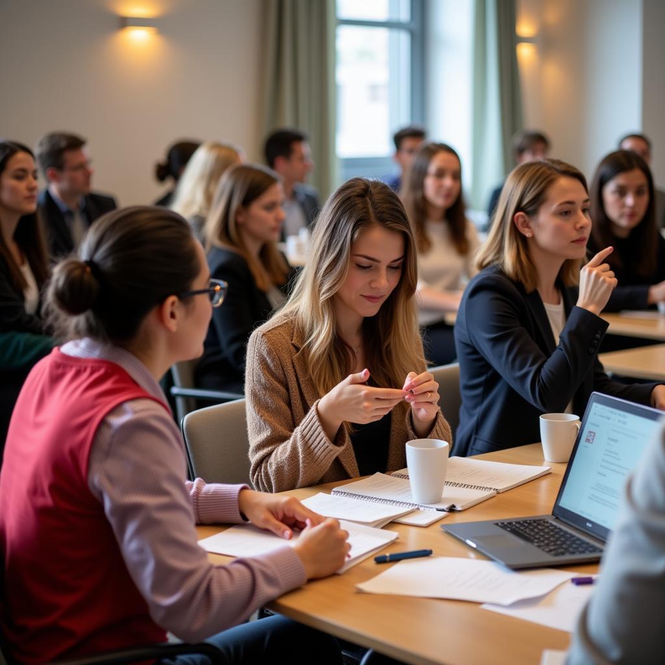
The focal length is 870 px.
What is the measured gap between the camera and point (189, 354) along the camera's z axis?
4.75ft

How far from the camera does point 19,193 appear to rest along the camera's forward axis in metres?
3.76

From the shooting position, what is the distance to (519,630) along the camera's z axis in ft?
3.95

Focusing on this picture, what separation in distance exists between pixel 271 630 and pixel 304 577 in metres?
0.32

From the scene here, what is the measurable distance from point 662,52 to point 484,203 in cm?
207

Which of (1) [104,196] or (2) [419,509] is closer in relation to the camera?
(2) [419,509]

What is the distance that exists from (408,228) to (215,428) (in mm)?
656

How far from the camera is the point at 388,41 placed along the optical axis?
7980 mm

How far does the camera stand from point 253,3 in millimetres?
6559

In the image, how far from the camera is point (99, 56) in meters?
5.93

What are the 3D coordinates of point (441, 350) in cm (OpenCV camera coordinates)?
(53, 9, 426)

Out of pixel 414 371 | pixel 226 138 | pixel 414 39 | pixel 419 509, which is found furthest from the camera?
pixel 414 39

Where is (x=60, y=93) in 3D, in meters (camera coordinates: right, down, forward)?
(-1.80, -1.59, 5.80)

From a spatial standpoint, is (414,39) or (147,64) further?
(414,39)

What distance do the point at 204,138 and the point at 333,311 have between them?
469 centimetres

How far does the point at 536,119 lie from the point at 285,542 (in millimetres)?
7829

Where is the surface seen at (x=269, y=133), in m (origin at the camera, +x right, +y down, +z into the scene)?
(-0.48, -1.51, 6.63)

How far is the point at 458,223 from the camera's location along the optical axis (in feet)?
14.8

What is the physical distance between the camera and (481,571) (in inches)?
54.7

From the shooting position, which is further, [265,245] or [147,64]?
[147,64]

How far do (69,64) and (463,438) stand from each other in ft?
14.7

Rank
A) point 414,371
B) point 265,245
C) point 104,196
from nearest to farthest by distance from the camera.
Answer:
point 414,371 → point 265,245 → point 104,196

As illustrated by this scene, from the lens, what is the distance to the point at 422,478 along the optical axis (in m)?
1.67
